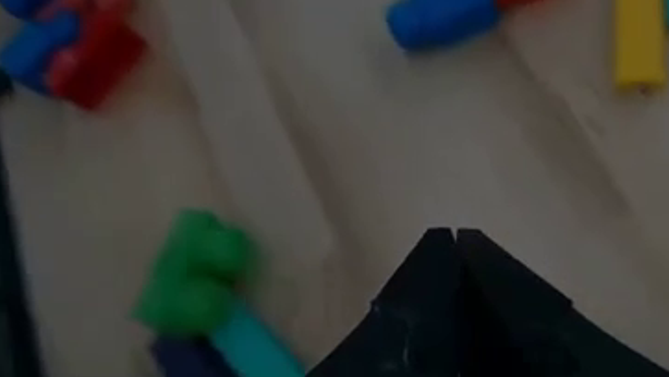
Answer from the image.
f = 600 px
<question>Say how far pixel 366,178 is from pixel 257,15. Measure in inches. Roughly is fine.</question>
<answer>6 in</answer>
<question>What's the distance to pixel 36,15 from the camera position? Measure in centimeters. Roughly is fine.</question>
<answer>45 cm</answer>
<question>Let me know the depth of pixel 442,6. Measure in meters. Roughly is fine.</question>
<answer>0.31 m</answer>
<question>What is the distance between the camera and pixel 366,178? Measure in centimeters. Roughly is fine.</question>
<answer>33 cm</answer>
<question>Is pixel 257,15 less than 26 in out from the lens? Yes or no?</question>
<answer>yes</answer>
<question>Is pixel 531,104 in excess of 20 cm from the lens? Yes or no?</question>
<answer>yes</answer>
